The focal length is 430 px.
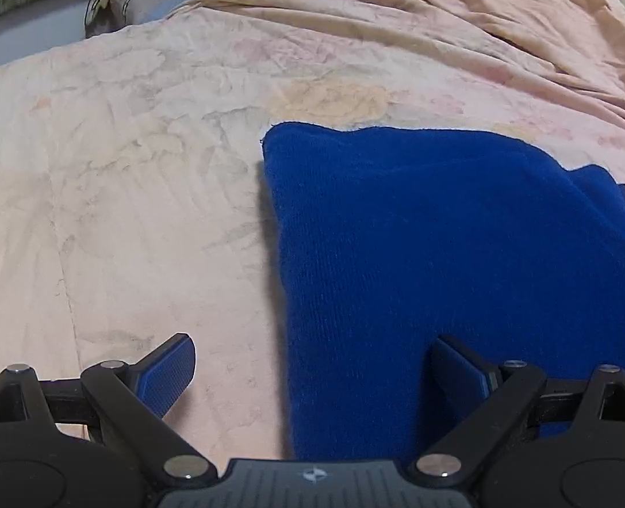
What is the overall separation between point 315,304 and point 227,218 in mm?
104

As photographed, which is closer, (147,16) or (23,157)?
(23,157)

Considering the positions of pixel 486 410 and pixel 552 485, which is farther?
pixel 486 410

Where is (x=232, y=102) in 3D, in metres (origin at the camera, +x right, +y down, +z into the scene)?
(-0.068, -0.128, 0.345)

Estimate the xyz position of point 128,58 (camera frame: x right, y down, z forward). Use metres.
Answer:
(-0.214, -0.224, 0.431)

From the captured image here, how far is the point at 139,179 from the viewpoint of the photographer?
0.917ft

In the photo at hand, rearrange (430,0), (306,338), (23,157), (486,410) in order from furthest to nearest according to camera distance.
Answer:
(430,0) → (23,157) → (306,338) → (486,410)

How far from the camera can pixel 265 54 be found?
0.414m

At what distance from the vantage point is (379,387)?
0.148 meters

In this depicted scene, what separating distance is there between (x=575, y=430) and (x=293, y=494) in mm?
51

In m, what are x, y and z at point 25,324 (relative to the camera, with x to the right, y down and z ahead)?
(-0.158, 0.040, 0.198)

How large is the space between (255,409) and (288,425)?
0.053ft

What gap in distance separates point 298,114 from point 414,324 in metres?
0.220

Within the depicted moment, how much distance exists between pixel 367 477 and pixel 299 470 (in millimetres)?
10

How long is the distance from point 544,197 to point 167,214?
0.220 m

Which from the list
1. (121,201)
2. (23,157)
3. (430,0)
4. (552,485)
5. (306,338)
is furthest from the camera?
(430,0)

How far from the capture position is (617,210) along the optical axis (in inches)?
8.10

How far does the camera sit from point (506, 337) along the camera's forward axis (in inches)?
6.24

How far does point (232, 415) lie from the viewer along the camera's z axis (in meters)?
0.175

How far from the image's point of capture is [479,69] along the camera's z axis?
37.5 cm

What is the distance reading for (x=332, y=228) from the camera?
0.195 meters

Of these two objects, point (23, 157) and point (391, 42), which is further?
point (391, 42)

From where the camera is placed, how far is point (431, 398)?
14.1 cm
